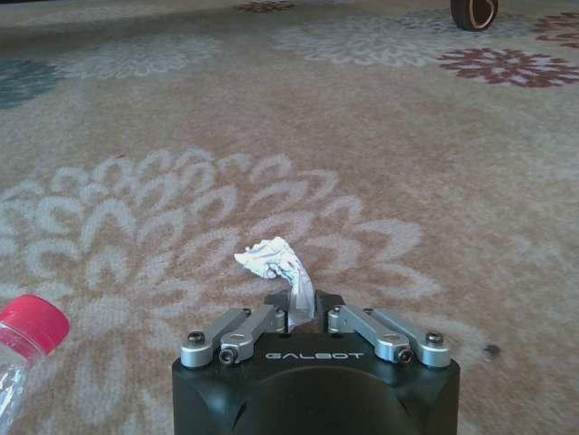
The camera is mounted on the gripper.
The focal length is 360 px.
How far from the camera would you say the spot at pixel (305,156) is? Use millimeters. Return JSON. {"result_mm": 369}
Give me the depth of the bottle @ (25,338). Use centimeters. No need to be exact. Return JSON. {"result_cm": 17}
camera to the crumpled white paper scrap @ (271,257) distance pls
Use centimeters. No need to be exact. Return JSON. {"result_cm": 24}
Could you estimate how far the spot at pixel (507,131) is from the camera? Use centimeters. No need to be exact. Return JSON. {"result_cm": 40}
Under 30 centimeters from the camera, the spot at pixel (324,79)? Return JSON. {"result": false}
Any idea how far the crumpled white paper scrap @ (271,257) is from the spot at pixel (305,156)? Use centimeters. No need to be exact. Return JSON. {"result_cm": 16}
